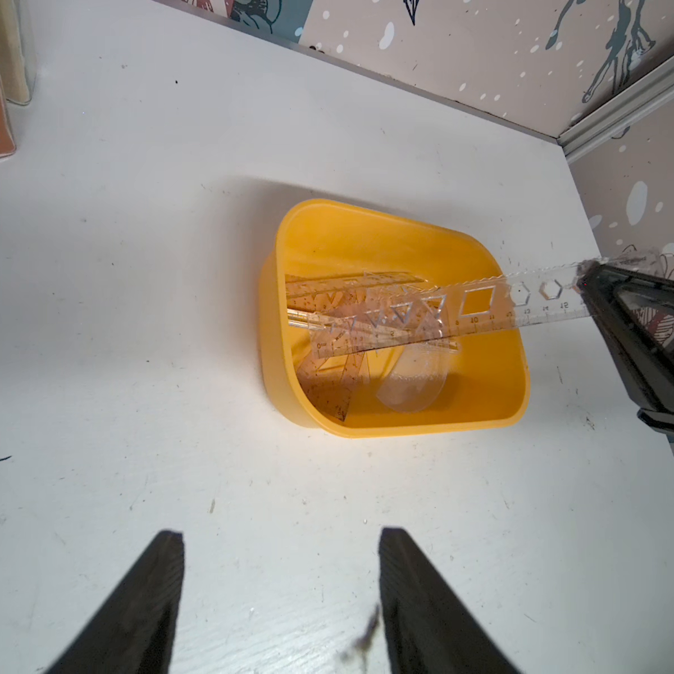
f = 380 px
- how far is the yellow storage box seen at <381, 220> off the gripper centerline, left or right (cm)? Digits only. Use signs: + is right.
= +8.0
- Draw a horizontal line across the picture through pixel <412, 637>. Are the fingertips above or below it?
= above
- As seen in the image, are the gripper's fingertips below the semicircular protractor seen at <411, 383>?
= yes
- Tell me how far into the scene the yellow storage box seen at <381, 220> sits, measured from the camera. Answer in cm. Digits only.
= 31.3
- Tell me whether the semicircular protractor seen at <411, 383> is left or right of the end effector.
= right
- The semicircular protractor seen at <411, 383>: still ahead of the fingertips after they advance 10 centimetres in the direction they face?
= yes
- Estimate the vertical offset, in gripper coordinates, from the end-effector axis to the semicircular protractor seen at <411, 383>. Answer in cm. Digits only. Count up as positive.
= -11.3
